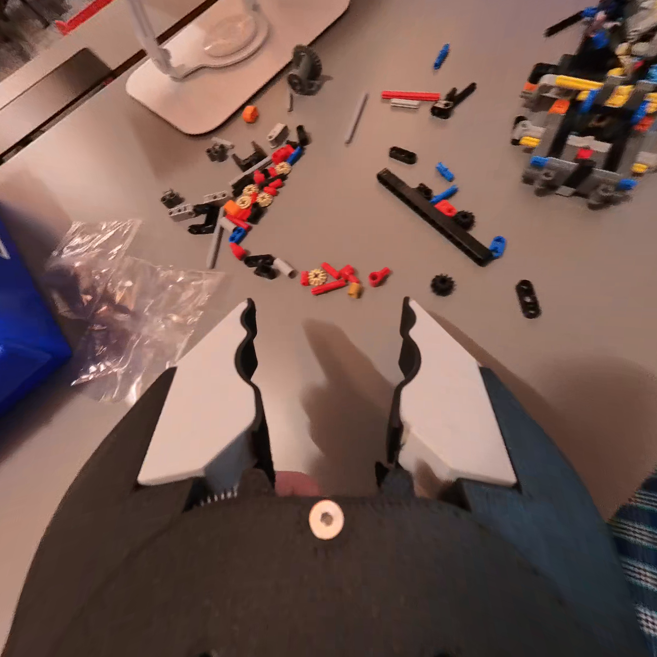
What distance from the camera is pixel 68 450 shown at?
0.619 feet

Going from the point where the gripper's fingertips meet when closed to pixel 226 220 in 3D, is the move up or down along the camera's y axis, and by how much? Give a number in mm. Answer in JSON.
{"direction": "up", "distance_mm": 70}

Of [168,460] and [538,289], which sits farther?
[538,289]

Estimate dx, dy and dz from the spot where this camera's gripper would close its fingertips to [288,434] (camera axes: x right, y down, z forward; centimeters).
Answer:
(-2.4, 7.9, 1.4)

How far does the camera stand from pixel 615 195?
0.17m

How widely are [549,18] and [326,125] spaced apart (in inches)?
7.95

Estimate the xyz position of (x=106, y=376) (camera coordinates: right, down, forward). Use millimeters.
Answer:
(-161, 35, 200)

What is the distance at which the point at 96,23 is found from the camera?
38.4 centimetres

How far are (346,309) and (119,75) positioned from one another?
1.439ft

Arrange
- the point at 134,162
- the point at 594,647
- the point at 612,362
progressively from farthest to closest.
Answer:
the point at 134,162
the point at 612,362
the point at 594,647

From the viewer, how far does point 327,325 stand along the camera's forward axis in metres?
0.18

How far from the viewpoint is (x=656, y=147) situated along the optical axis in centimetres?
17.7

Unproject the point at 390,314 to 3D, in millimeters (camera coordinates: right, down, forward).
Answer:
(40, -9, 177)

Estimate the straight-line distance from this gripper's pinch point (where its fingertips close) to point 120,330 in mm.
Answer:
170

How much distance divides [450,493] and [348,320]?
128 millimetres

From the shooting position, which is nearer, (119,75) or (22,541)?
(22,541)

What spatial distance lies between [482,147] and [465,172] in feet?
0.08

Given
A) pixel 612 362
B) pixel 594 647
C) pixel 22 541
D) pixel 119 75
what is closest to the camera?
pixel 594 647

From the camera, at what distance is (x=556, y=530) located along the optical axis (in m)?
0.05

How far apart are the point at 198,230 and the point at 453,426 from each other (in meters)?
0.23

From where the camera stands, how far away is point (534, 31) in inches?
8.96

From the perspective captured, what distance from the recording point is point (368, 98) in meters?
0.24

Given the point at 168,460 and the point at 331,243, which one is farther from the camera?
the point at 331,243

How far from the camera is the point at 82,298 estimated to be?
0.744 ft

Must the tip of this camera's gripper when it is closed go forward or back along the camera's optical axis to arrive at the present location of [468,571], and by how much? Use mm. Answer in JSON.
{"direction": "back", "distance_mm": 108}

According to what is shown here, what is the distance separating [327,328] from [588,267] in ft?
0.52

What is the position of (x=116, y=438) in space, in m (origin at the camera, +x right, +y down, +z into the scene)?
(-0.052, 0.027, 0.067)
